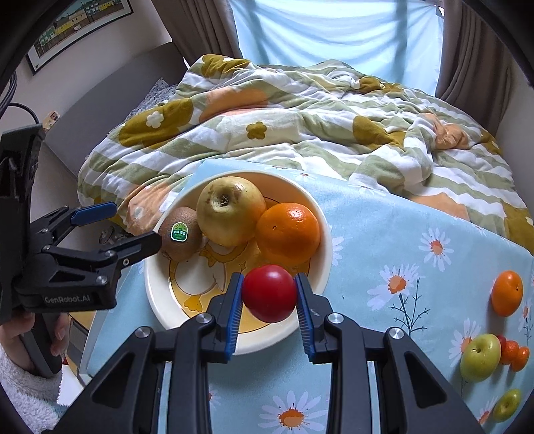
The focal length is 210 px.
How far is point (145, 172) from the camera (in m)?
0.614
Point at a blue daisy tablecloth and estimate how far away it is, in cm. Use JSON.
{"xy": [384, 234], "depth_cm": 20.3}
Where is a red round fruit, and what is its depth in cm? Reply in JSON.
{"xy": [270, 297], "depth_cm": 9.7}
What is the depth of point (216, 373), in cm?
16.4
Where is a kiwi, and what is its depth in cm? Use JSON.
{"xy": [180, 234], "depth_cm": 20.4}
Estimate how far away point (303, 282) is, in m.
0.104
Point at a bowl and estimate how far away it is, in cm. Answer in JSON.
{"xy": [325, 234], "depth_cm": 17.9}
